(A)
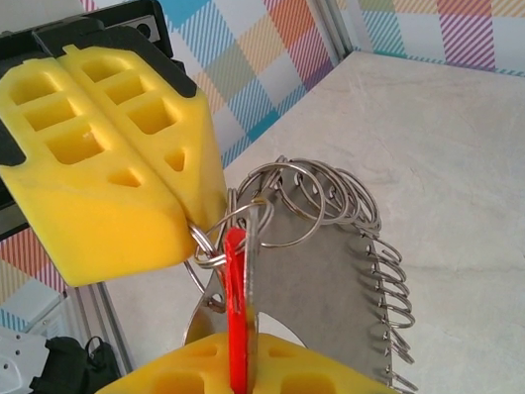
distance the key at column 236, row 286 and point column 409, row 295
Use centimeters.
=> 43.4
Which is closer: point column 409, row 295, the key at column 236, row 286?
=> key at column 236, row 286
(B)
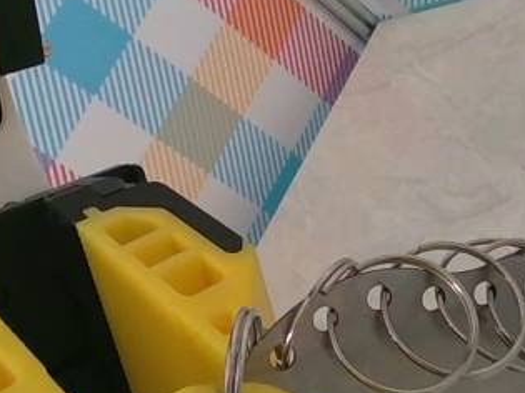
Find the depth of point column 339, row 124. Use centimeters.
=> 79.8
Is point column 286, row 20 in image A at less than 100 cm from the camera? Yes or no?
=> yes
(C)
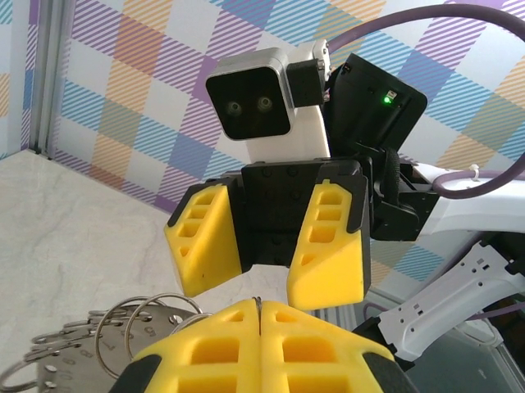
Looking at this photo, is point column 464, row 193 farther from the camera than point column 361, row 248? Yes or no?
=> yes
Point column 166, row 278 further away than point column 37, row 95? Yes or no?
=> no
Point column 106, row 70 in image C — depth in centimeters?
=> 67.2
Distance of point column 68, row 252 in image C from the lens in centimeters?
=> 53.9
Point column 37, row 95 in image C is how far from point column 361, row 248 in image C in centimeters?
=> 78.9
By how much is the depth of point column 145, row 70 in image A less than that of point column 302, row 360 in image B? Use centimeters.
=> 3.2
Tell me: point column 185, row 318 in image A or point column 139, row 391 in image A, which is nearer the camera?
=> point column 139, row 391 in image A
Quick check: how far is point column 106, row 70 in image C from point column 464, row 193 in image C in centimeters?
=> 68.9
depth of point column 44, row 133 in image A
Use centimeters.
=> 8.2
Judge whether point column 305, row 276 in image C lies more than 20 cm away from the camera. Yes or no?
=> no
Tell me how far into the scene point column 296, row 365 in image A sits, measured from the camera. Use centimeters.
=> 7.4
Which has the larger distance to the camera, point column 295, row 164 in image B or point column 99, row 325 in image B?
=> point column 295, row 164 in image B
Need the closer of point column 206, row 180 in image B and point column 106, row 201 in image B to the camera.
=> point column 106, row 201 in image B
